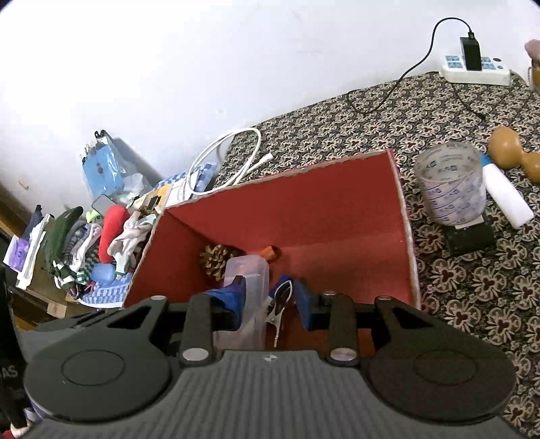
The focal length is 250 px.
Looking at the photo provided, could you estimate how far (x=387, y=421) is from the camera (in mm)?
33

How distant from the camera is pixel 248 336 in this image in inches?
9.90

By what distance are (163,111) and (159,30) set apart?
0.817 feet

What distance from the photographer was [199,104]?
0.614 m

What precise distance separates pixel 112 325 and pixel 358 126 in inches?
18.87

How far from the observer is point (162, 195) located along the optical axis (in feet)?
2.228

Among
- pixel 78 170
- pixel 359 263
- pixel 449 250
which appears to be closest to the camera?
pixel 449 250

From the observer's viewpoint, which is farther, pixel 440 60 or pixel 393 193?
pixel 440 60

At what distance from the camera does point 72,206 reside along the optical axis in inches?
45.11

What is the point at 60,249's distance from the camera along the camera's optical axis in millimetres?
558

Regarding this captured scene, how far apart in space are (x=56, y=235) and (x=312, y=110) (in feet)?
2.750

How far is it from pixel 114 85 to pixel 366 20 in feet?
2.275

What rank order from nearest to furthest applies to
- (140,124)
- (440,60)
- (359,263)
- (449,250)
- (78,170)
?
(449,250) < (359,263) < (440,60) < (140,124) < (78,170)

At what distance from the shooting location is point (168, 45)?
47.6 cm

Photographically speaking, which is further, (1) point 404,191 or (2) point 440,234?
(1) point 404,191

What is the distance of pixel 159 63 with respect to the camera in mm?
517

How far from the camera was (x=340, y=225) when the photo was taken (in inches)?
11.40

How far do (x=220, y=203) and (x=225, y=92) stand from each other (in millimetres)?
421

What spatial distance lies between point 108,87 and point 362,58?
28.04 inches

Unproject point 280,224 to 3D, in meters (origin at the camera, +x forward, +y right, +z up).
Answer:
(0.307, 0.011, -0.005)

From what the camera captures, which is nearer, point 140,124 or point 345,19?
point 345,19

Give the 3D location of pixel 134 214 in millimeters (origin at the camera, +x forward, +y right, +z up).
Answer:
(567, -343, 14)

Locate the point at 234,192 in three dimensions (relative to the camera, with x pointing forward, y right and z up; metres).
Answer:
(0.276, -0.041, 0.030)
